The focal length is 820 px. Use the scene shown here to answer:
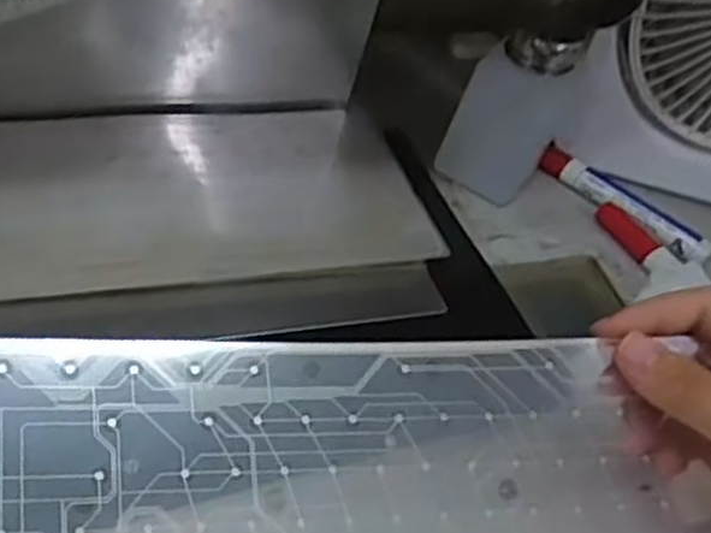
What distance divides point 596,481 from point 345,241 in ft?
0.620

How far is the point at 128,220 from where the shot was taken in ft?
1.398

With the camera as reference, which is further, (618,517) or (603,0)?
(603,0)

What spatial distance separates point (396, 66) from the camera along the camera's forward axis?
0.627m

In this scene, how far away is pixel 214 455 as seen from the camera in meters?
0.288

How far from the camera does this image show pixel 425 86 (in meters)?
0.614

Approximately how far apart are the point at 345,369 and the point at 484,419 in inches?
2.33

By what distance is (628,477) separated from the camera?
0.347 m

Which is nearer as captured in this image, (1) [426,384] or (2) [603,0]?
(1) [426,384]

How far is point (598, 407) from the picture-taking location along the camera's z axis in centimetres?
35.0

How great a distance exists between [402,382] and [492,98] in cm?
23.8

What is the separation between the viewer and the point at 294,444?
11.89 inches

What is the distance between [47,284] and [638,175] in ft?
1.283

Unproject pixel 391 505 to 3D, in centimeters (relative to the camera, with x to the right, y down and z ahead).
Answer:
(1.2, 9.1, 30.8)

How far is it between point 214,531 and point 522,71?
1.083 feet

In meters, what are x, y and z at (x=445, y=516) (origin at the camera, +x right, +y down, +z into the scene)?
(0.033, 0.096, 0.314)

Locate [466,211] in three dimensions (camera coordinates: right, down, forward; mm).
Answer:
(63, -31, 525)

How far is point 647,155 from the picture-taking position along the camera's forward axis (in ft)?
1.896

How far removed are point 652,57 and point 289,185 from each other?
24.8cm

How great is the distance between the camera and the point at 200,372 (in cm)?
29.8
